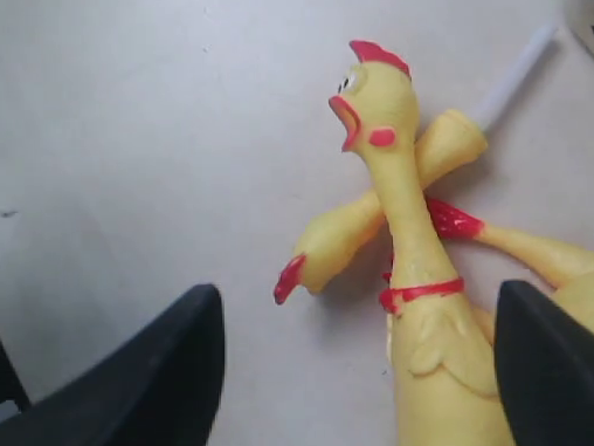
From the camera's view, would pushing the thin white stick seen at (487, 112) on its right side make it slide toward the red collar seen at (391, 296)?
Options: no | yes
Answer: yes
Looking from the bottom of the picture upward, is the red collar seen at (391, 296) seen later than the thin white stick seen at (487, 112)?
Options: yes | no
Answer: no
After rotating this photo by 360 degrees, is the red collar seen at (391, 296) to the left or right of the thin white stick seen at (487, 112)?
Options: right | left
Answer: left
